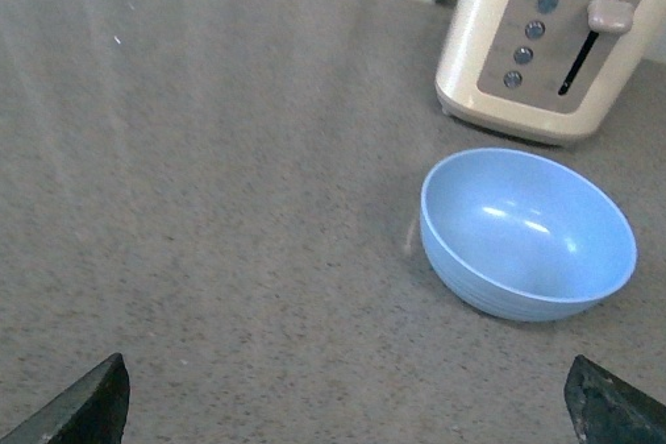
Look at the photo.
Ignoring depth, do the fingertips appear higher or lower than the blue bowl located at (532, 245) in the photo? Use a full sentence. In the photo, the fingertips appear lower than the blue bowl located at (532, 245).
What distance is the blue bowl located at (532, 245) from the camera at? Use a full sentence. The blue bowl located at (532, 245) has a depth from the camera of 36.7 cm.
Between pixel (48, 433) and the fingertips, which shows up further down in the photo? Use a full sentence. In the photo, pixel (48, 433) appears further down.
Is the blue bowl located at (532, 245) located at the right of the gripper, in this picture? Yes
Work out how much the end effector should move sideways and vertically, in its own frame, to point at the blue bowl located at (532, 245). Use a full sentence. In the gripper frame, pointing the fingers straight at the blue bowl located at (532, 245) calls for a shift of 15.9 cm to the right and 10.3 cm down.
